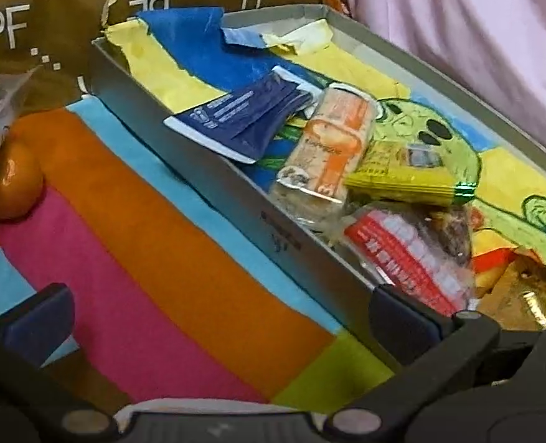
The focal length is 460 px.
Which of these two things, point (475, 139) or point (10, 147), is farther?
point (475, 139)

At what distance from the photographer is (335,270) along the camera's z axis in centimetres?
18.7

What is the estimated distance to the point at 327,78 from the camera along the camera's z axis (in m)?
0.37

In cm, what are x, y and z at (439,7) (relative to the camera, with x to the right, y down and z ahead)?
(17.5, -21.1, 41.3)

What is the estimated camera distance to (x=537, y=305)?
0.661ft

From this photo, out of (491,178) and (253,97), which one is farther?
(491,178)

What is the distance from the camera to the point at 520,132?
1.131ft

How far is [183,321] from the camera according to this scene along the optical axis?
0.19 meters

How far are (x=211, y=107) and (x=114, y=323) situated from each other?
119 millimetres

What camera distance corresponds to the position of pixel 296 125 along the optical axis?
10.58 inches

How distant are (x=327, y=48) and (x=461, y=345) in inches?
14.76

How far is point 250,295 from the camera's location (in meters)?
0.20

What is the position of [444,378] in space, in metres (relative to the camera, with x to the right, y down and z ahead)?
(0.029, 0.027, 0.071)

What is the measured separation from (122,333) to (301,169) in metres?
0.11

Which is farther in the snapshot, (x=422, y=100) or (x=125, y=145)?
(x=422, y=100)

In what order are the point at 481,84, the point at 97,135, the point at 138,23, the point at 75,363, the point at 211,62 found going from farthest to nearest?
the point at 481,84
the point at 211,62
the point at 138,23
the point at 97,135
the point at 75,363

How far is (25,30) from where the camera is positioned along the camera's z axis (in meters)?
0.23

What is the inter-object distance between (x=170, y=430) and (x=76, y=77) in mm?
270

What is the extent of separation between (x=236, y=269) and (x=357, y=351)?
0.215 ft

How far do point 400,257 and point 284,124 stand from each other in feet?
0.36

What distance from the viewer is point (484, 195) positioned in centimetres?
31.5

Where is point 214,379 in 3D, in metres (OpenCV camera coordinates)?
(-0.023, 0.066, 0.182)

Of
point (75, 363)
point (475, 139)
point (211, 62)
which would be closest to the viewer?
point (75, 363)
